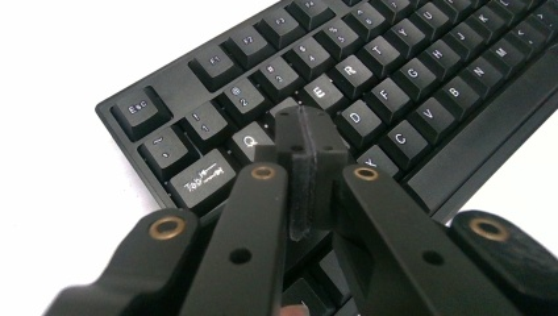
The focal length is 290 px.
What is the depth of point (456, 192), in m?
0.12
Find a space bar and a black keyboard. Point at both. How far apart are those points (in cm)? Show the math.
Space bar: at (440, 177), depth ≈ 11.6 cm
Black keyboard: at (429, 75), depth ≈ 13.0 cm
Offset across the image ≈ 4.6 cm
Depth offset = 13.0 - 11.6 = 1.4 cm
Distance = √(offset across the image² + depth offset²) = √(4.6² + 1.4²) = 4.8 cm
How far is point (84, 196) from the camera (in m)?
0.12
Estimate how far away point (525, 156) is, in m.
0.14
